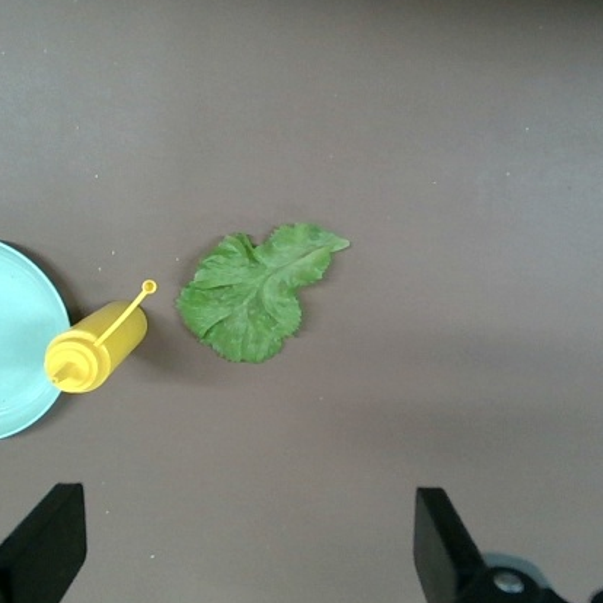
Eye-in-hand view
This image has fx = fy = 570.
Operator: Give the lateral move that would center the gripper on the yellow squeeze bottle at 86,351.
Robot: left by 13.2 centimeters
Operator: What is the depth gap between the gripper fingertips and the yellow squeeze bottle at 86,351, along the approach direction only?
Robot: 23.5 centimeters
